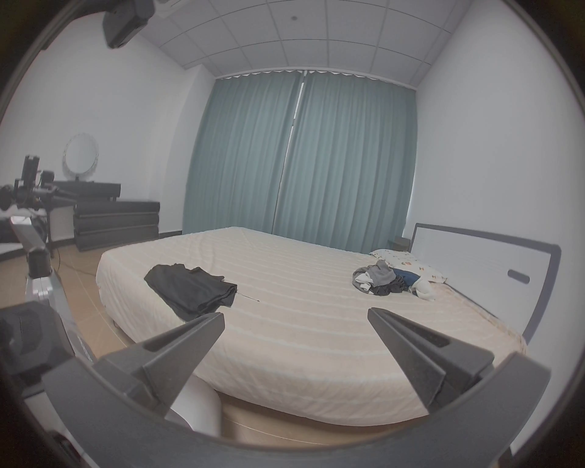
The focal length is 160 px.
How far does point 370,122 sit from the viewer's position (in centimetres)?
167.6

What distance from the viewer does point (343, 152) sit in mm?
1813

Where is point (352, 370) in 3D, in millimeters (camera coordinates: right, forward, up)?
(138, 281, -316)

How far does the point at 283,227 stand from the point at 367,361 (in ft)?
6.098

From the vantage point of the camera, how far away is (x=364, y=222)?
1890 mm

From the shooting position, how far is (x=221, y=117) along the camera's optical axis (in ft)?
6.757

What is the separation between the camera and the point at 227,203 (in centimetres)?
220.3

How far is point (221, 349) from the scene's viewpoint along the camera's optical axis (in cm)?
31.4

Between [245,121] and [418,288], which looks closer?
[418,288]

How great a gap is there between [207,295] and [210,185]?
7.384ft

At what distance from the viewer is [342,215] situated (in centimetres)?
193.1

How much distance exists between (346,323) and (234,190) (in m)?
2.182

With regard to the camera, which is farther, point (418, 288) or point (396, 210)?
point (396, 210)

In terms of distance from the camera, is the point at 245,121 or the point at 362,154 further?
the point at 245,121

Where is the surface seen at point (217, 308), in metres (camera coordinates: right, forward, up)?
(-0.222, 0.416, -0.220)

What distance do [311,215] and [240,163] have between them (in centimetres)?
125.2

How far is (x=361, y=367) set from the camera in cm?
28.9

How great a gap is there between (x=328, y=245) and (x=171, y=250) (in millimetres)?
1694

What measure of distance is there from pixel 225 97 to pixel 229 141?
2.954ft

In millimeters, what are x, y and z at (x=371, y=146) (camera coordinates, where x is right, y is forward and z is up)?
(1006, 1729, 1111)

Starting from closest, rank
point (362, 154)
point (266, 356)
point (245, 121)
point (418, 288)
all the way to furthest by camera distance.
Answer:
point (266, 356) < point (418, 288) < point (362, 154) < point (245, 121)

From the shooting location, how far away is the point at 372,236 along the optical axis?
189.9 centimetres

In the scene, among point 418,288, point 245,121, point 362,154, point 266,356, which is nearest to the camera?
point 266,356
